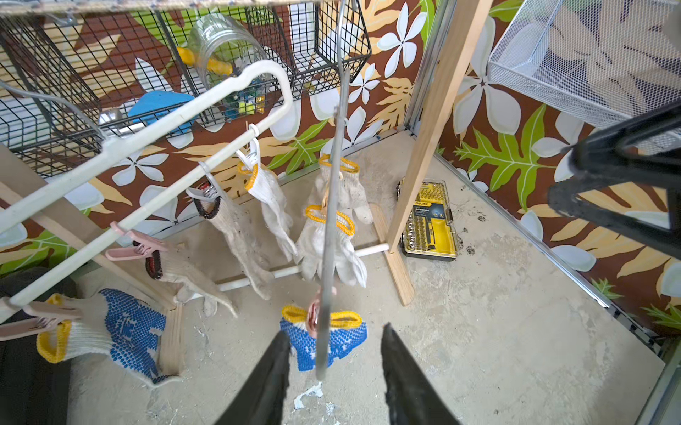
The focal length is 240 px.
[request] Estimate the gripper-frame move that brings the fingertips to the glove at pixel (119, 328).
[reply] 27.6 centimeters to the left / 17.4 centimeters down / 14.2 centimeters forward
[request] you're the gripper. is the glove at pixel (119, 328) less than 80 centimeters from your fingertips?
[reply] yes
